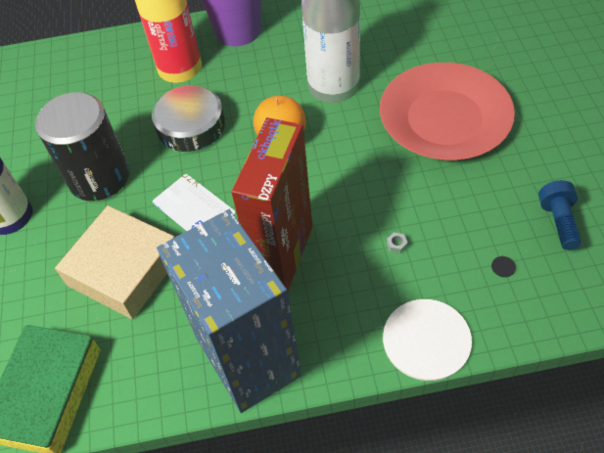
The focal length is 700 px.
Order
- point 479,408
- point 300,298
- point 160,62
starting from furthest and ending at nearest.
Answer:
1. point 479,408
2. point 160,62
3. point 300,298

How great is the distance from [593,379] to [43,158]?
1.03 m

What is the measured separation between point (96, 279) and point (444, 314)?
354 mm

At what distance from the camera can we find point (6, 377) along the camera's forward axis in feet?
2.17

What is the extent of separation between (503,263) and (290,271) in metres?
0.22

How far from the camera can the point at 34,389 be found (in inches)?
25.75

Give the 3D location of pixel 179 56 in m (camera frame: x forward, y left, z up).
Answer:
(0.883, 0.154, 0.215)

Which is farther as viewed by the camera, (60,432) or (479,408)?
(479,408)

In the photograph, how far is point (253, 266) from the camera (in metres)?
0.55

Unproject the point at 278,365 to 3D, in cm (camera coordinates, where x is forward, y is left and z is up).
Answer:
(62.9, 2.1, -12.5)

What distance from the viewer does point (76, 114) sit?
0.74m

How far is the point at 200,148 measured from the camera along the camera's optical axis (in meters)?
0.84

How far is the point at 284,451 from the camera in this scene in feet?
4.13

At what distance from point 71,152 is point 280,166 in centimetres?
25.9

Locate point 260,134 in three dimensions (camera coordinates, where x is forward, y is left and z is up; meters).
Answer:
(0.633, 0.037, 0.083)

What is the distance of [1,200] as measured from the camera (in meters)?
0.76

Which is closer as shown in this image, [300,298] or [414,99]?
[300,298]

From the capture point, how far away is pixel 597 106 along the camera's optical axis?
2.782 ft

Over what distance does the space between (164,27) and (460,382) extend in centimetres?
53.0

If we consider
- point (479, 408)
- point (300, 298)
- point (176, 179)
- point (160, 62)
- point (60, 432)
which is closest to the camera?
point (60, 432)

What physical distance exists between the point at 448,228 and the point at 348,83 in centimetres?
22.6

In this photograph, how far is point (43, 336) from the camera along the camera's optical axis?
2.247 feet
